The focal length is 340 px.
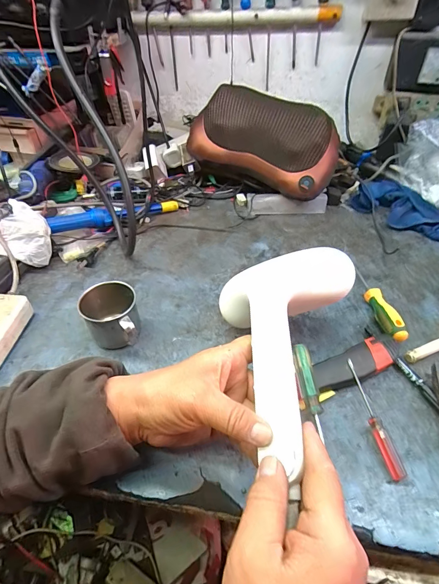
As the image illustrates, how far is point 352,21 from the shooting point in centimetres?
66.6

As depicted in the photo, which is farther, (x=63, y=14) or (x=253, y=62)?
(x=253, y=62)

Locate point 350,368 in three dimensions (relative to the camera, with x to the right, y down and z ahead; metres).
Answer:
(0.148, 0.087, 0.380)

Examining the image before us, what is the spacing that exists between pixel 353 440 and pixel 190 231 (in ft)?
1.452

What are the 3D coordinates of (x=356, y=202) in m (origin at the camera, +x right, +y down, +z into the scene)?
(0.283, -0.186, 0.694)

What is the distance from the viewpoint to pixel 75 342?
44.3 centimetres

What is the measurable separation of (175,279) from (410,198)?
494mm

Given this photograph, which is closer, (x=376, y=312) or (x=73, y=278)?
(x=376, y=312)

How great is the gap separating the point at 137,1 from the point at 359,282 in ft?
2.432

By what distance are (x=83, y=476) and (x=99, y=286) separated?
0.227 metres

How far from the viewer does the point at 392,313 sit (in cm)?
43.5

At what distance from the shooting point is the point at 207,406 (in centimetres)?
25.8

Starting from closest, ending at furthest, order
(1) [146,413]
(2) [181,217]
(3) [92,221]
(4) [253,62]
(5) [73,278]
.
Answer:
(1) [146,413]
(5) [73,278]
(3) [92,221]
(2) [181,217]
(4) [253,62]

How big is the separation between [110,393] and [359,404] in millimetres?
266

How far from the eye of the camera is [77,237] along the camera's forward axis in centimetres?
60.4

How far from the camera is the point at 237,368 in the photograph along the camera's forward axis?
11.88 inches

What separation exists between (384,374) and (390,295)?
0.147m

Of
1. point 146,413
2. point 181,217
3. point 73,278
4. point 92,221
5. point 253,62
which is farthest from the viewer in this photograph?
point 253,62

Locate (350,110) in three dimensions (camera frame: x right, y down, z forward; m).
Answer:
(0.304, -0.422, 0.778)

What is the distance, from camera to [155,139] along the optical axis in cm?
80.1

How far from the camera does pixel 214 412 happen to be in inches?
10.13

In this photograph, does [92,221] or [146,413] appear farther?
[92,221]

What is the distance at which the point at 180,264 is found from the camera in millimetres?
564
